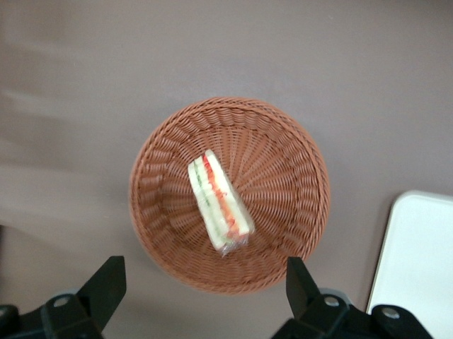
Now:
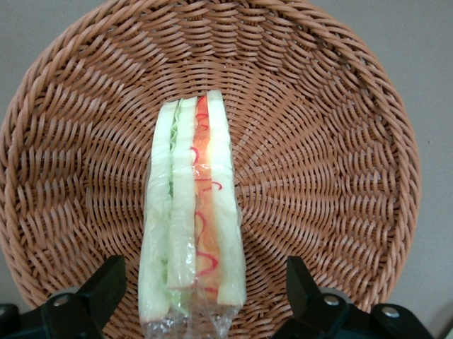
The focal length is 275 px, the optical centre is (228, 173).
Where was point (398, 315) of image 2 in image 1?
on the gripper
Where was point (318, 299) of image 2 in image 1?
on the gripper
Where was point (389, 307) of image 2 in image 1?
on the gripper
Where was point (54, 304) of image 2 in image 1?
on the gripper
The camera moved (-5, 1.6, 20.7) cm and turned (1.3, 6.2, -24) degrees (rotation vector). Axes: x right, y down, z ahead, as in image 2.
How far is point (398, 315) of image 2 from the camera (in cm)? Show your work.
In image 1: it moves with the camera, so can't triangulate
Depth ≈ 9.3 cm
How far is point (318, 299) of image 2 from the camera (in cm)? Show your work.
In image 1: it moves with the camera, so can't triangulate
Depth ≈ 10.6 cm
